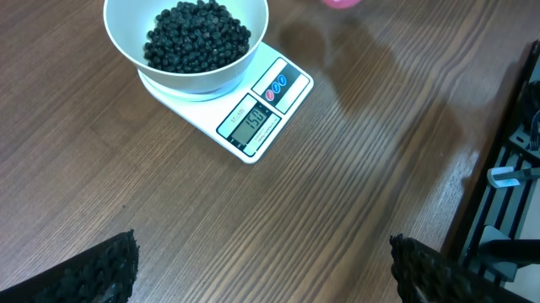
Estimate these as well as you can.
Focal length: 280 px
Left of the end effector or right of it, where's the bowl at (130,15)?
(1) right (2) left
(2) left
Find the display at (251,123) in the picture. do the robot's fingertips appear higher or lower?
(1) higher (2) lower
(2) lower
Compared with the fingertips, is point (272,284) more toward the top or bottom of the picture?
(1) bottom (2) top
(1) bottom
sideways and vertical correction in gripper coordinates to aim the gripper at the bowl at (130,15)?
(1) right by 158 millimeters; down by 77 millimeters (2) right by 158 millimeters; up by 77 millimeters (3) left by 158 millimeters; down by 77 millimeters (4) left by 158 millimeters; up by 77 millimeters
(4) left by 158 millimeters; up by 77 millimeters
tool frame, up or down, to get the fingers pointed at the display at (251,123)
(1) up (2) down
(2) down
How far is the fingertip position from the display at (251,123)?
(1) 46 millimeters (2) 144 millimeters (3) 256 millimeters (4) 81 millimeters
(3) 256 millimeters
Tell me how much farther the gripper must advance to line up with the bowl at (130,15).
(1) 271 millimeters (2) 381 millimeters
(1) 271 millimeters
